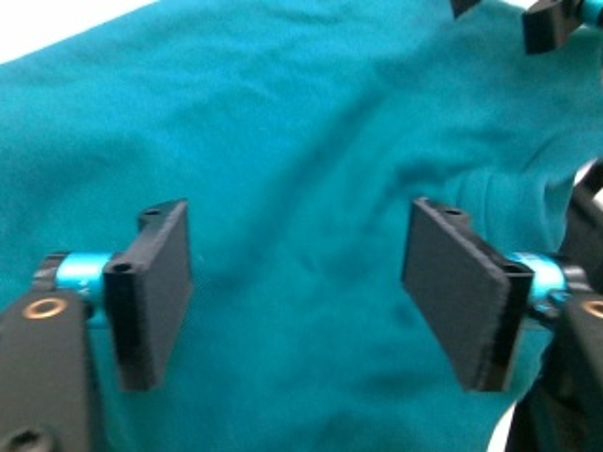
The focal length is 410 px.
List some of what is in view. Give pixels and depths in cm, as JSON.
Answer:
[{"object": "garment", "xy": [287, 113], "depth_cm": 17.2}]

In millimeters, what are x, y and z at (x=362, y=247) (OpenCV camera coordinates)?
(21, 7, 143)

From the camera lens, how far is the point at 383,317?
0.128 metres

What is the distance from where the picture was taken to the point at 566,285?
8.0 centimetres

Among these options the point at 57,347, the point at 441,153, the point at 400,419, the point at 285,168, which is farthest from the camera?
the point at 441,153

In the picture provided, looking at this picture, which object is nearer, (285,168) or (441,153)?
(285,168)

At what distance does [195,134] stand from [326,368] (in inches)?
3.81

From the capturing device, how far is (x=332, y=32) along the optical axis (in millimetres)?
214

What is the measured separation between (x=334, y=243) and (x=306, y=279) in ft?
0.057

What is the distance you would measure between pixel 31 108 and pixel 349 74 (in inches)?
5.34

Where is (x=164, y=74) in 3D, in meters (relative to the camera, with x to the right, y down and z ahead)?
(-0.058, -0.064, 0.168)

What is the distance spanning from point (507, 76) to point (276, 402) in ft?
0.680

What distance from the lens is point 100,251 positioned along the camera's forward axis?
0.112m

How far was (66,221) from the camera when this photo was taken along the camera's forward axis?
0.369ft

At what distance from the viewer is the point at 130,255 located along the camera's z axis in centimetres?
7.3

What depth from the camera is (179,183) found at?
0.135 metres

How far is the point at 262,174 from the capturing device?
0.493ft

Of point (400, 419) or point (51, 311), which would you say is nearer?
point (51, 311)
